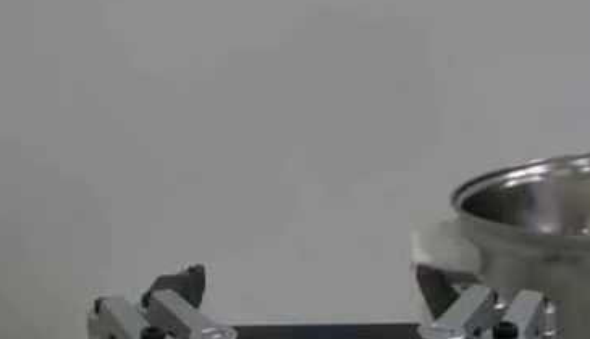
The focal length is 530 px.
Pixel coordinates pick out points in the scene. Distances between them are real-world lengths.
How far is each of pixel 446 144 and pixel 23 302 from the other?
0.598 meters

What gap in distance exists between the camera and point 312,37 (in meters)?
0.657

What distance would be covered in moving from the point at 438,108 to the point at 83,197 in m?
0.472

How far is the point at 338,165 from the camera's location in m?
0.675

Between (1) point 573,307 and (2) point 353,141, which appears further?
(2) point 353,141

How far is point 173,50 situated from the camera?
0.667 meters

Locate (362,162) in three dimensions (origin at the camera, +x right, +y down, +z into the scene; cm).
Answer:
(8.5, -1.0, 67.3)

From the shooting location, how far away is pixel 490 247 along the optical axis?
0.344 meters

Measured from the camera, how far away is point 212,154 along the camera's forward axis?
0.681m

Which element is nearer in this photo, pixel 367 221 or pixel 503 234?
pixel 503 234

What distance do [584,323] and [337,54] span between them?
0.443 meters

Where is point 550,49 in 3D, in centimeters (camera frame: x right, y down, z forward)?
(31.1, -14.7, 64.6)

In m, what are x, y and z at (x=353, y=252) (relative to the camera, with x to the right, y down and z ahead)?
(0.074, 0.106, 0.688)

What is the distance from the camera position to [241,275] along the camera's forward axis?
27.47 inches

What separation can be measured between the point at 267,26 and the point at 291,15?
0.033 metres

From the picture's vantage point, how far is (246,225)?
0.690 m

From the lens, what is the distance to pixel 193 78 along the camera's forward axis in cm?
67.0

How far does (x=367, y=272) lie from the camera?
2.264ft

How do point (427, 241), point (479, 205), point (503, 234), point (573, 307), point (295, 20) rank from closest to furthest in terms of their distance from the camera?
point (573, 307), point (503, 234), point (427, 241), point (479, 205), point (295, 20)

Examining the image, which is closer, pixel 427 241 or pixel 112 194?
pixel 427 241

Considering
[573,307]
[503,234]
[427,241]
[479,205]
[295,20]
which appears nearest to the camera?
[573,307]

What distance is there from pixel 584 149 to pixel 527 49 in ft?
0.468

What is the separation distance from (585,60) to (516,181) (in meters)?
0.263
